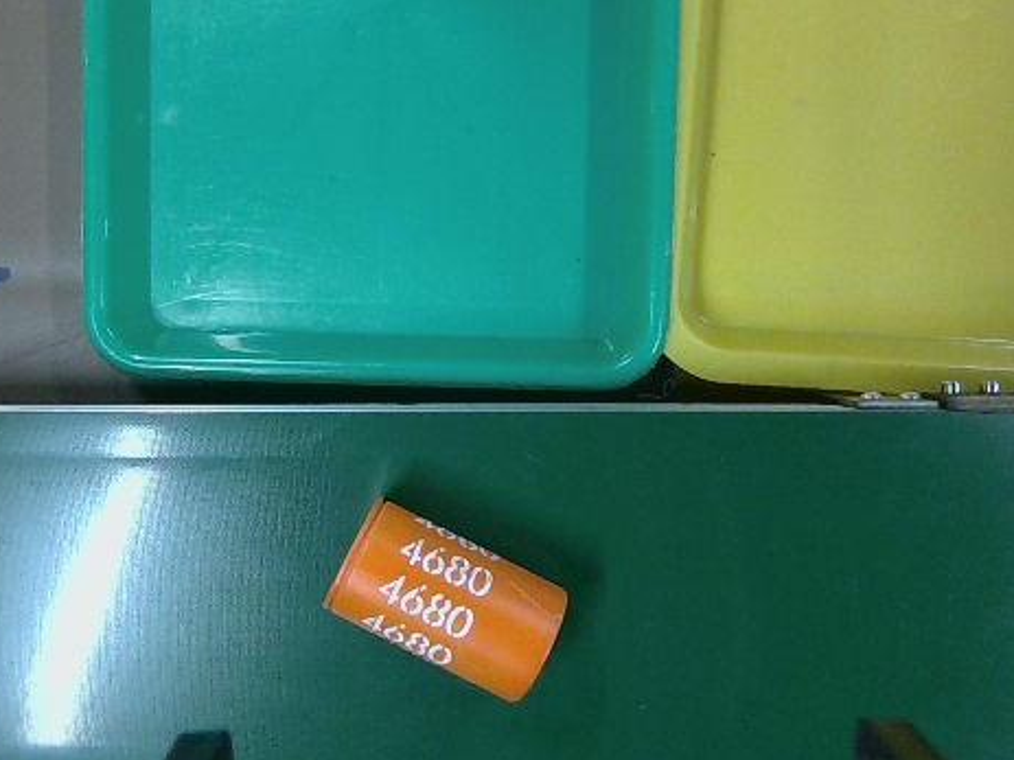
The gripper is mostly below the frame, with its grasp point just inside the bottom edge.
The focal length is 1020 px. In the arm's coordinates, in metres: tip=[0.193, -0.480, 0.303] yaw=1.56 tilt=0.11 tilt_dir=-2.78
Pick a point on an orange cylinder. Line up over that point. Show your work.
Orange cylinder: pixel (436, 594)
Going straight down, the gripper lands at: (519, 521)
Gap right in the picture ~ -0.032 m
Gap up in the picture ~ -0.023 m
Picture right, in the arm's axes = (cos(yaw), sin(yaw)) = (cos(1.56), sin(1.56)) = (0.011, 1.000)
Picture up, in the arm's axes = (-sin(yaw), cos(yaw)) = (-1.000, 0.011)
Move = gap right * picture right + gap up * picture up = -0.032 * (0.011, 1.000) + (-0.023) * (-1.000, 0.011) = (0.023, -0.032) m
Target = tip + move = (0.193, -0.480) + (0.023, -0.032) = (0.216, -0.512) m
Length of the move = sqrt(0.023**2 + (-0.032)**2) = 0.039 m
Lined up already (within 0.02 m)? 0.039 >= 0.02, so no
